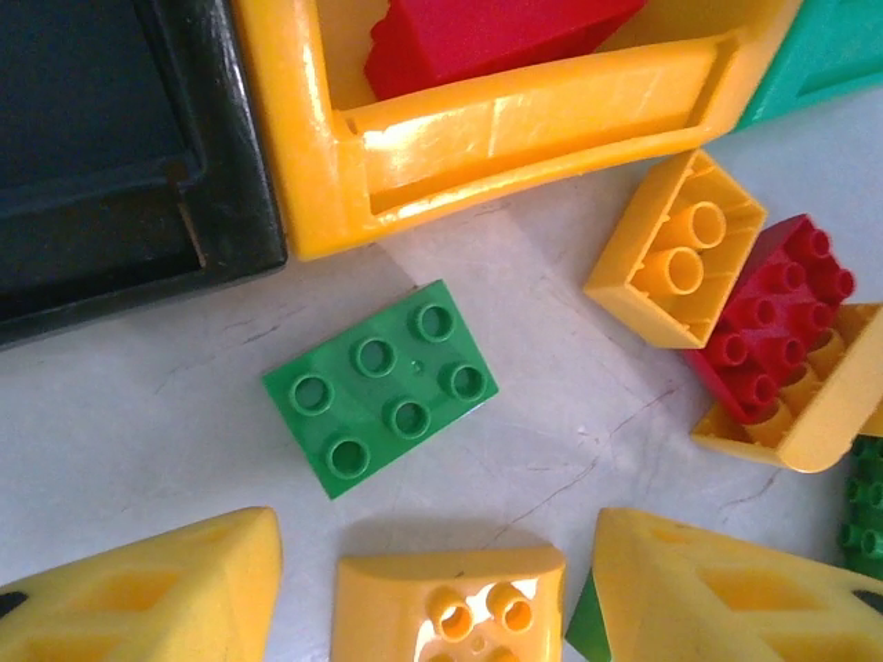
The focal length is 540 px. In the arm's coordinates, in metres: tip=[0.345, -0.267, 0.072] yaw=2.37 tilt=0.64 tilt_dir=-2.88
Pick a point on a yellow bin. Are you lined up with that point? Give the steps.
Yellow bin: pixel (524, 124)
Going straight down, the gripper lands at: (366, 483)
Error right in the image ≈ 0.023 m
Error up in the image ≈ 0.080 m
Image right, in the arm's axes = (cos(yaw), sin(yaw)) = (cos(2.37), sin(2.37)) = (-0.717, 0.697)
Image up, in the arm's axes = (-sin(yaw), cos(yaw)) = (-0.697, -0.717)
Move = error right × image right + error up × image up = 0.023 × (-0.717, 0.697) + 0.080 × (-0.697, -0.717) = (-0.072, -0.041) m
Goal = tip + move = (0.345, -0.267) + (-0.072, -0.041) = (0.273, -0.308) m
Distance to move = √((-0.072)² + (-0.041)²) = 0.083 m
Lined up (within 0.02 m)? 0.083 ≥ 0.02, so no
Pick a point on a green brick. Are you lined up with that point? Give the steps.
Green brick: pixel (380, 388)
Going straight down, the gripper lands at: (366, 483)
Error right in the image ≈ -0.002 m
Error up in the image ≈ 0.025 m
Image right, in the arm's axes = (cos(yaw), sin(yaw)) = (cos(2.37), sin(2.37)) = (-0.717, 0.697)
Image up, in the arm's axes = (-sin(yaw), cos(yaw)) = (-0.697, -0.717)
Move = error right × image right + error up × image up = -0.002 × (-0.717, 0.697) + 0.025 × (-0.697, -0.717) = (-0.016, -0.019) m
Goal = tip + move = (0.345, -0.267) + (-0.016, -0.019) = (0.329, -0.286) m
Distance to move = √((-0.016)² + (-0.019)²) = 0.025 m
Lined up (within 0.02 m)? 0.025 ≥ 0.02, so no
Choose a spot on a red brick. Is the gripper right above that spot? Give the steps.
Red brick: pixel (483, 33)
Going straight down, the gripper lands at: (366, 483)
Error right in the image ≈ 0.016 m
Error up in the image ≈ 0.100 m
Image right, in the arm's axes = (cos(yaw), sin(yaw)) = (cos(2.37), sin(2.37)) = (-0.717, 0.697)
Image up, in the arm's axes = (-sin(yaw), cos(yaw)) = (-0.697, -0.717)
Move = error right × image right + error up × image up = 0.016 × (-0.717, 0.697) + 0.100 × (-0.697, -0.717) = (-0.081, -0.061) m
Goal = tip + move = (0.345, -0.267) + (-0.081, -0.061) = (0.264, -0.328) m
Distance to move = √((-0.081)² + (-0.061)²) = 0.101 m
Lined up (within 0.02 m)? 0.101 ≥ 0.02, so no
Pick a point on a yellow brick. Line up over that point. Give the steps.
Yellow brick: pixel (449, 597)
Going straight down, the gripper lands at: (366, 483)
Error right in the image ≈ 0.015 m
Error up in the image ≈ -0.024 m
Image right, in the arm's axes = (cos(yaw), sin(yaw)) = (cos(2.37), sin(2.37)) = (-0.717, 0.697)
Image up, in the arm's axes = (-sin(yaw), cos(yaw)) = (-0.697, -0.717)
Move = error right × image right + error up × image up = 0.015 × (-0.717, 0.697) + (-0.024) × (-0.697, -0.717) = (0.006, 0.028) m
Goal = tip + move = (0.345, -0.267) + (0.006, 0.028) = (0.351, -0.239) m
Distance to move = √(0.006² + 0.028²) = 0.029 m
Lined up to begin with (within 0.02 m)? 0.029 ≥ 0.02, so no
